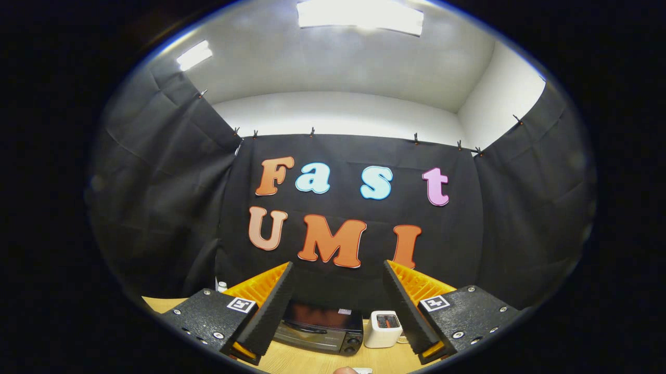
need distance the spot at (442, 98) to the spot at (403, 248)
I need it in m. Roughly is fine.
I get 2.79 meters.

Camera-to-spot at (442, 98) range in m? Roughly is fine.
I'd estimate 1.98 meters.

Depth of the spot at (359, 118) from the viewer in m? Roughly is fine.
It's about 2.10 meters away.

